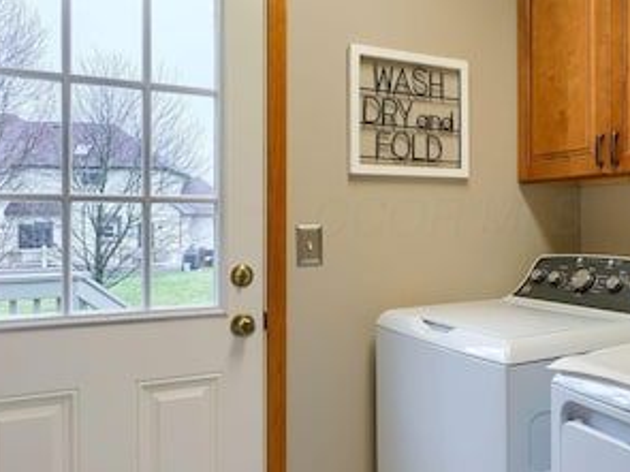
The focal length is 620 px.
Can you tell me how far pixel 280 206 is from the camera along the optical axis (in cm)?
186

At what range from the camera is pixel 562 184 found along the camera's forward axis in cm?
221

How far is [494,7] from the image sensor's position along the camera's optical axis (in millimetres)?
2105

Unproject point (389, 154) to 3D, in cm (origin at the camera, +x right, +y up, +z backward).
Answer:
(25, 26, -198)

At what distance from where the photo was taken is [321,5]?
1896 mm

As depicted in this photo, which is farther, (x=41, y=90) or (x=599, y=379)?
(x=41, y=90)

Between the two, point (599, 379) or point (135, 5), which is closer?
point (599, 379)

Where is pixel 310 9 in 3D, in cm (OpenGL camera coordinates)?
(0, 68, -188)

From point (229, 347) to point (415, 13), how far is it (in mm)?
1198

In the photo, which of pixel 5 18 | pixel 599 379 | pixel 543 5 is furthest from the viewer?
pixel 543 5

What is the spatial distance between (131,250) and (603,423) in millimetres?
1263

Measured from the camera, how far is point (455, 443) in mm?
1466

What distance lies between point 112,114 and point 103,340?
59cm

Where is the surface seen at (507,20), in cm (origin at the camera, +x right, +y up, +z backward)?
(70, 78, -212)

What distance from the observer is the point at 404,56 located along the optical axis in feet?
6.50

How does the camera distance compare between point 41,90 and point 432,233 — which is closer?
point 41,90

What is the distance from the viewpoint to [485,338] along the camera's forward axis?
1.38 meters

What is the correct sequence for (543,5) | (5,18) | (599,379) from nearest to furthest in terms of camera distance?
1. (599,379)
2. (5,18)
3. (543,5)

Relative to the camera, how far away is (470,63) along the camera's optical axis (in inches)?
81.5

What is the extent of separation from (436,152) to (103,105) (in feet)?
3.23

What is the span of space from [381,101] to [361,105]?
73 millimetres

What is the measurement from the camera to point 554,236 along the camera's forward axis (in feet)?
7.30

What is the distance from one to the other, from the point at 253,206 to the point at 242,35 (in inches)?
19.2
